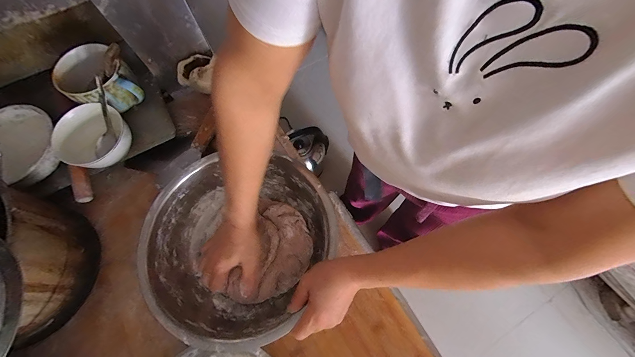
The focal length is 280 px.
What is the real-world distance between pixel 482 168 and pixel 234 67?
249 millimetres

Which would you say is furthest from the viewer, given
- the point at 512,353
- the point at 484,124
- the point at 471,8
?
the point at 512,353

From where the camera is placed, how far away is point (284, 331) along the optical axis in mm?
382

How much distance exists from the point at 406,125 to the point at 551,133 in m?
0.099

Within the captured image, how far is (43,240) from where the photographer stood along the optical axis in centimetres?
39.1

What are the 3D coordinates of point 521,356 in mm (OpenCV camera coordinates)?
(806, 705, 1106)

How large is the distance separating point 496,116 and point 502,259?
5.92 inches

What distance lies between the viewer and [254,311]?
0.454m

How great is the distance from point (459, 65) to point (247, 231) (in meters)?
0.345

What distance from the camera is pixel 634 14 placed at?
0.426ft

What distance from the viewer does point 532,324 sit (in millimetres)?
1122

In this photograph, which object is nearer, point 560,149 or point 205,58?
point 560,149

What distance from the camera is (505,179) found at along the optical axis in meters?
0.212

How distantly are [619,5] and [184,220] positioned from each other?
1.815ft

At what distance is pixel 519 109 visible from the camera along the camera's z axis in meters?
0.182

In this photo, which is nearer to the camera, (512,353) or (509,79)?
(509,79)

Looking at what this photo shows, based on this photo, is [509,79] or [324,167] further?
[324,167]

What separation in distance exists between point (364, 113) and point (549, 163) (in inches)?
5.55

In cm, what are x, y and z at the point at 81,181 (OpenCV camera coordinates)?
(-42.1, 0.6, 49.7)

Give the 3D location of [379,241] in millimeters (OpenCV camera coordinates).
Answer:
(258, 261, 1157)

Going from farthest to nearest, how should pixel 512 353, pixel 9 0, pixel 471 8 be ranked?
pixel 512 353, pixel 9 0, pixel 471 8

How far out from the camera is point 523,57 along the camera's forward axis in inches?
6.69

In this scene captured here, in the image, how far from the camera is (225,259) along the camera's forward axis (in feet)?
1.380
